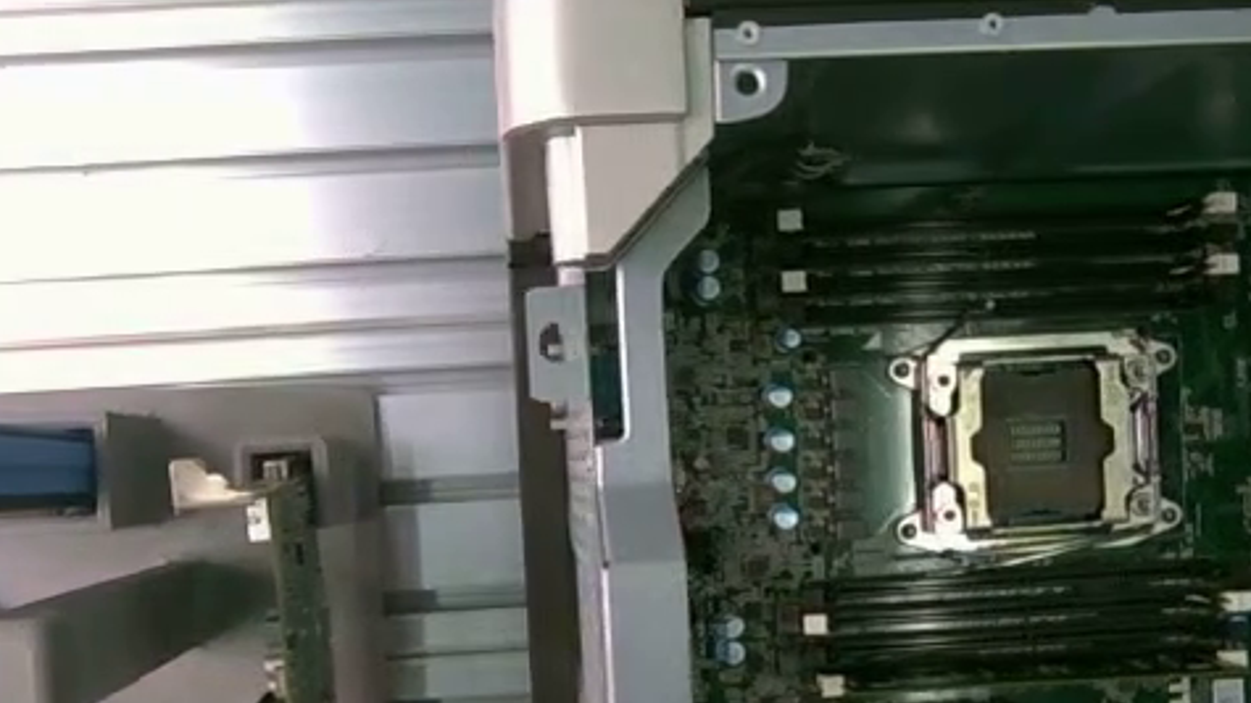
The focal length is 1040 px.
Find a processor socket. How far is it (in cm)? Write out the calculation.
Location: (1038, 427)
Edge pixels: (918, 448), (1154, 438)
Size in the image = √((1154 − 918)² + (448 − 438)²) = 236 px
Physical size ≈ 8.5 cm
Depth = focal length × physical size ÷ size in the image = 1040 × 8.5 ÷ 236 = 37.5 cm
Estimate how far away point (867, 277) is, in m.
0.36
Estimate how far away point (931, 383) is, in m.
0.36
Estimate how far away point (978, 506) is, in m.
0.36
